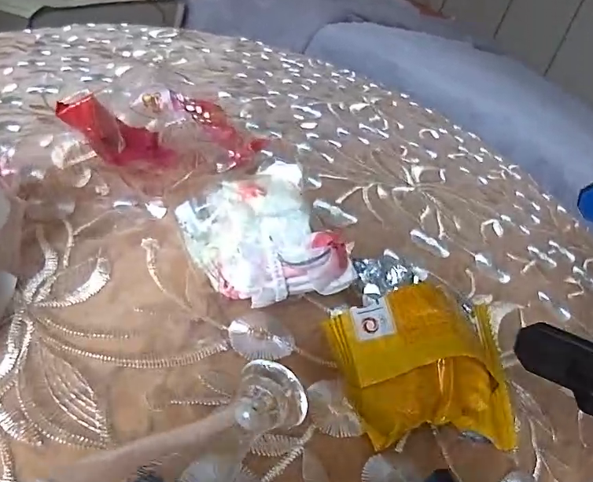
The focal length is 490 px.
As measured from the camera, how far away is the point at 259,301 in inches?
6.68

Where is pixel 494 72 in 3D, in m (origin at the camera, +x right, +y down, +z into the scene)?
(0.587, -0.543, 1.337)

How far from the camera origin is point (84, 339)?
14.9cm

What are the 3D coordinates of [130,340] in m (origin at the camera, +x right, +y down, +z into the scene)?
(-0.056, 0.032, 0.155)

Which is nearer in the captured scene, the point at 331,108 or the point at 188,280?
the point at 188,280

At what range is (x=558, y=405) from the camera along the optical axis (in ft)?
0.639

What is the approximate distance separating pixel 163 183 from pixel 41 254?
3.07 inches

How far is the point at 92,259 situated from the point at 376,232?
0.145 meters

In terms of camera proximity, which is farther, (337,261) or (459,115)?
(459,115)

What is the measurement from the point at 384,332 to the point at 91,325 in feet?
0.336

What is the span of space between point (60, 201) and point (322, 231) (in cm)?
12.4

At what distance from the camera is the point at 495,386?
0.168 meters

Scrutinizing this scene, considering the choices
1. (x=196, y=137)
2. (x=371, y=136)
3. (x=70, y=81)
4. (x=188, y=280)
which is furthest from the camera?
(x=371, y=136)

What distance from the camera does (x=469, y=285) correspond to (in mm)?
247

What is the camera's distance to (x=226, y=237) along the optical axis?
167mm

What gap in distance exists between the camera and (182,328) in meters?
0.166

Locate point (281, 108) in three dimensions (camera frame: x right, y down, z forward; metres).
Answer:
(-0.011, -0.104, 0.368)

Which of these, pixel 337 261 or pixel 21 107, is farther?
pixel 21 107

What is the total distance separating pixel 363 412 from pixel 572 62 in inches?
136.71

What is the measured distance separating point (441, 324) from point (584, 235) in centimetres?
30.4

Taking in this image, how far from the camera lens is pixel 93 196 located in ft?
0.705

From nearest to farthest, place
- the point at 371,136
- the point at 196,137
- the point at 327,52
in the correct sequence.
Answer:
the point at 196,137 < the point at 371,136 < the point at 327,52

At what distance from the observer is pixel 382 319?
6.67 inches
